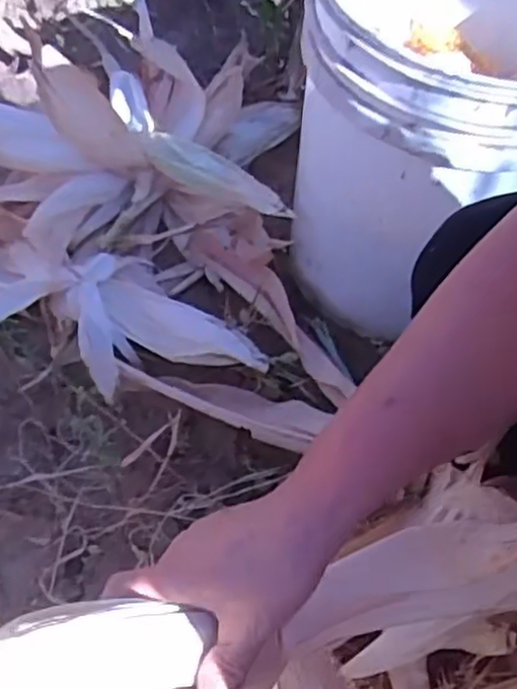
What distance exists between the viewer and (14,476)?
895 mm

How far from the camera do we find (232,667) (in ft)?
1.174

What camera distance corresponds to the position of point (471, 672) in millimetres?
653

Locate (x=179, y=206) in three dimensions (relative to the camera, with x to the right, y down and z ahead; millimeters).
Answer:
(-98, -173, 946)

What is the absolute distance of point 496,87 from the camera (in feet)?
1.870

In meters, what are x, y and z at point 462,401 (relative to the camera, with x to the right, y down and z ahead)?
(0.108, 0.031, 0.370)

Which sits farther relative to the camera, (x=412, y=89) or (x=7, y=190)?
(x=7, y=190)

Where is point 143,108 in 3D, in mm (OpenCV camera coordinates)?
(-143, -295, 947)

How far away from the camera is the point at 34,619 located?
0.325 m

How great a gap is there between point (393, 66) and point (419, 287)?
197 mm

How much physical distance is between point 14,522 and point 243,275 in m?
0.395

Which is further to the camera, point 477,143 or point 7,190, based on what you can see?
point 7,190

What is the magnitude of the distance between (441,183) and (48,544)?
571mm

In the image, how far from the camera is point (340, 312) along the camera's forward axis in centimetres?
87.2

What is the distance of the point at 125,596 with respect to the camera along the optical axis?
0.372 metres

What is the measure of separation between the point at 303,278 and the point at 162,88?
30.5 cm

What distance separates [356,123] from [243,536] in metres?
0.411

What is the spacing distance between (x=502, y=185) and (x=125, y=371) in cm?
44.3

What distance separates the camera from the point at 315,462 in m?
0.372

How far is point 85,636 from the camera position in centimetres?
32.8
